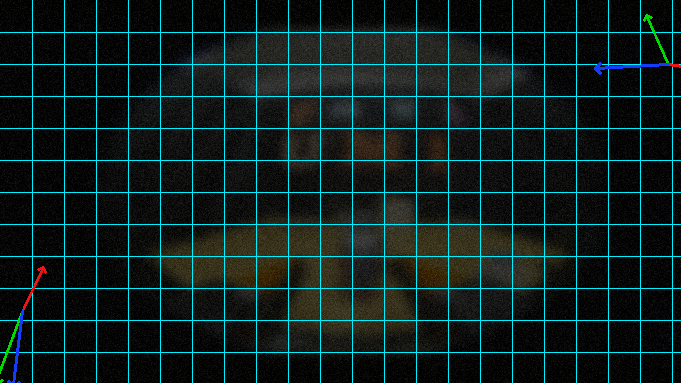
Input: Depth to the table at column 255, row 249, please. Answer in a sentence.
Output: The table at column 255, row 249 lies at roughly 43.5 centimetres from the camera.
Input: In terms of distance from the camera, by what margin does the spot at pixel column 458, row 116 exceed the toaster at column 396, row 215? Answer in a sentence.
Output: Seen from the camera, the spot at pixel column 458, row 116 lies further off than the toaster at column 396, row 215 by about 13.1 centimetres.
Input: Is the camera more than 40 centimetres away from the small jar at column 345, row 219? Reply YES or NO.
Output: YES
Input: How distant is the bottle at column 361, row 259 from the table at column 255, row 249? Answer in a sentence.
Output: The table at column 255, row 249 and the bottle at column 361, row 259 sit about 37.2 centimetres from each other.
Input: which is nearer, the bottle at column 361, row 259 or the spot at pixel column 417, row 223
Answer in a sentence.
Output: Of the two, the bottle at column 361, row 259 and the spot at pixel column 417, row 223, the one nearest the camera is the bottle at column 361, row 259.
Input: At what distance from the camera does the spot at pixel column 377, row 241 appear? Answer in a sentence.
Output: In camera coordinates, the spot at pixel column 377, row 241 has a depth of 20.8 centimetres.
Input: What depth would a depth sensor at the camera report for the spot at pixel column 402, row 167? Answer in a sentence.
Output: The distance from the camera to the spot at pixel column 402, row 167 is 82.9 centimetres.
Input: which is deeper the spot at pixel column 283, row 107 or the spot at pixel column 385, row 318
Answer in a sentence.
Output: Comparing the spot at pixel column 385, row 318 and the spot at pixel column 283, row 107, the more distant object is the spot at pixel column 283, row 107.
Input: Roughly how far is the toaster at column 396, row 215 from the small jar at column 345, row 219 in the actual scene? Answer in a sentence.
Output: The vector from the toaster at column 396, row 215 to the small jar at column 345, row 219 has a length of 20.2 centimetres.
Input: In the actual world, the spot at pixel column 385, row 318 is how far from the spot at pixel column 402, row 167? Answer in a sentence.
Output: The vector from the spot at pixel column 385, row 318 to the spot at pixel column 402, row 167 has a length of 78.7 centimetres.
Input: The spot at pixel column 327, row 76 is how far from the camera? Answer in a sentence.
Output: Relative to the camera, the spot at pixel column 327, row 76 sits at a depth of 94.6 centimetres.
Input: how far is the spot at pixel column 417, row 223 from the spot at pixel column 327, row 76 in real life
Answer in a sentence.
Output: Taking depth into account, the spot at pixel column 327, row 76 and the spot at pixel column 417, row 223 are 125.4 centimetres apart.
